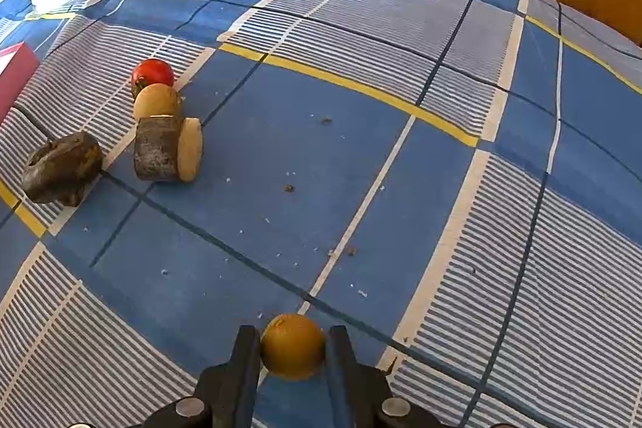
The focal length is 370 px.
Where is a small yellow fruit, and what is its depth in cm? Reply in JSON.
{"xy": [294, 343], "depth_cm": 11.8}
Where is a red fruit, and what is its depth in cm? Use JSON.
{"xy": [154, 70], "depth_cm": 17.9}
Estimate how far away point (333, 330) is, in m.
0.115
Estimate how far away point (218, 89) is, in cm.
19.4
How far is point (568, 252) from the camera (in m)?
0.136
